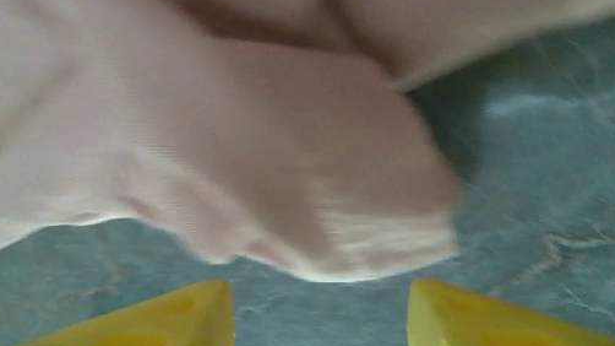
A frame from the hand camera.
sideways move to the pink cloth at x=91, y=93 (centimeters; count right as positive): -7.3
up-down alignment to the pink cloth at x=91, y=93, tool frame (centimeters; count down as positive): -1.4
